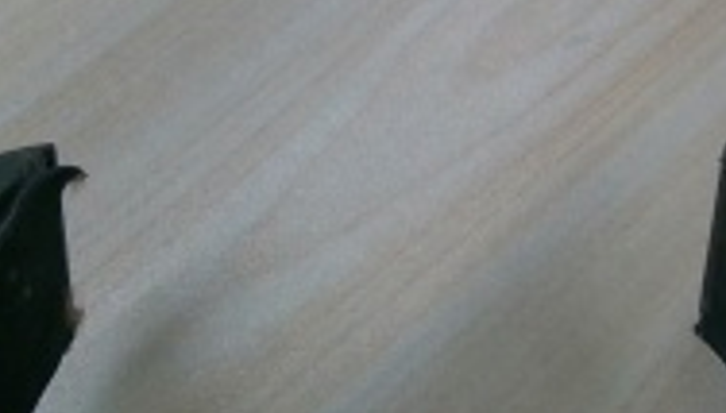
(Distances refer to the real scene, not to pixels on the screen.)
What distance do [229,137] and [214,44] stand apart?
17 millimetres

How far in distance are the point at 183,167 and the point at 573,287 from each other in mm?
60

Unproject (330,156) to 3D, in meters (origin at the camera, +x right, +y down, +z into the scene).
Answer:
(-0.005, -0.008, 0.127)

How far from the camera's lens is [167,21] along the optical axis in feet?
0.442

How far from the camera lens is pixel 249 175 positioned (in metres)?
0.126

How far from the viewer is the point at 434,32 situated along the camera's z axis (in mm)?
135

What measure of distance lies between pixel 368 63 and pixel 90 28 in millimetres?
46

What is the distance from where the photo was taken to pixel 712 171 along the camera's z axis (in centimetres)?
12.8

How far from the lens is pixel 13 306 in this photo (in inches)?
3.17

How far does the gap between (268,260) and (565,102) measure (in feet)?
0.171

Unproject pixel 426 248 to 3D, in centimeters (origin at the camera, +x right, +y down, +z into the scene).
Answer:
(0.9, 0.6, 12.3)

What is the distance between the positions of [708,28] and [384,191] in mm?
60

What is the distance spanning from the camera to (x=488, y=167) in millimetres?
127

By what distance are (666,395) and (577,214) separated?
27mm

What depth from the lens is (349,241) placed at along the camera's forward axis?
0.123m

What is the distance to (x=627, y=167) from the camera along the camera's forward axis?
0.420 ft

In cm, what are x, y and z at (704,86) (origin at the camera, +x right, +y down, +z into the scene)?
(5.3, -1.9, 13.3)

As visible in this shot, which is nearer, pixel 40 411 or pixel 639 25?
pixel 40 411

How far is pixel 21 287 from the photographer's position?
0.082 m
